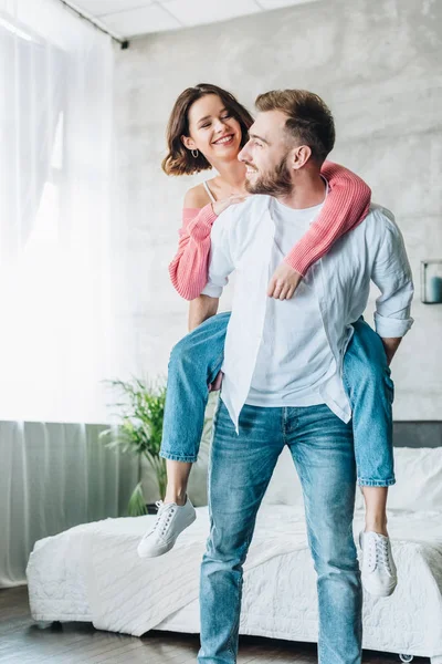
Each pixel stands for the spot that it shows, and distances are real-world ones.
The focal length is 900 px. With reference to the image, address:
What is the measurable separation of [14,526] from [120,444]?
1.12 m

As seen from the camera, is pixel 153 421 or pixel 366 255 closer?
pixel 366 255

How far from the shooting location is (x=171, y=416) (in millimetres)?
2381

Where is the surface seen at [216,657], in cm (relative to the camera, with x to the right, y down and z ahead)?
(-1, 86, 237)

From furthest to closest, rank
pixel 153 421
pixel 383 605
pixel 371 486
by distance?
1. pixel 153 421
2. pixel 383 605
3. pixel 371 486

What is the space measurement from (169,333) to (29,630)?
252cm

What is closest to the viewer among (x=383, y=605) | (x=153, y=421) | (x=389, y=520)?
(x=383, y=605)

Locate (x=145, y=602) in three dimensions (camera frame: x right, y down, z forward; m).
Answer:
(-0.32, 1.15, 3.83)

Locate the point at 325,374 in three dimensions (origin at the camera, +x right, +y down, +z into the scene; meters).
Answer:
(0.27, 0.11, 2.30)

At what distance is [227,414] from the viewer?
2.40m

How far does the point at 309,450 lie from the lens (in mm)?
2342

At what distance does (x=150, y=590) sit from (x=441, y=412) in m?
2.25

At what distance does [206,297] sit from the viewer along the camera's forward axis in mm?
2525

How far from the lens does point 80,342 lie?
5859mm

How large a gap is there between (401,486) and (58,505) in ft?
6.82

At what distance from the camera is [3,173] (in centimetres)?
523

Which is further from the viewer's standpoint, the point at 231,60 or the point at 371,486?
the point at 231,60

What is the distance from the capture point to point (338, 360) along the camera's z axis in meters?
2.29

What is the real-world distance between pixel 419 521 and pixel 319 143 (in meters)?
2.35

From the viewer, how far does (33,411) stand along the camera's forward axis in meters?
5.39

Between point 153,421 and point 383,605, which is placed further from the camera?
point 153,421

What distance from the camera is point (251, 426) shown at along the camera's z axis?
2357 millimetres

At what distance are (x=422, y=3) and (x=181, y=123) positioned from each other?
318cm
